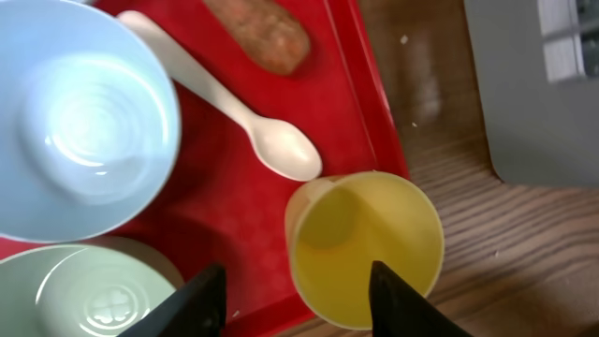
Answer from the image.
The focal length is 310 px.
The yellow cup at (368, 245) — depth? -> Maybe 0.199 metres.
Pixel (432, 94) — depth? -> Maybe 0.237 metres.
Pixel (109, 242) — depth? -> Maybe 0.164 metres.
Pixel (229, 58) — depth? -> Maybe 0.204 metres.
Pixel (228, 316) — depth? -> Maybe 0.212 metres.
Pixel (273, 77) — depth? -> Maybe 0.210 metres.
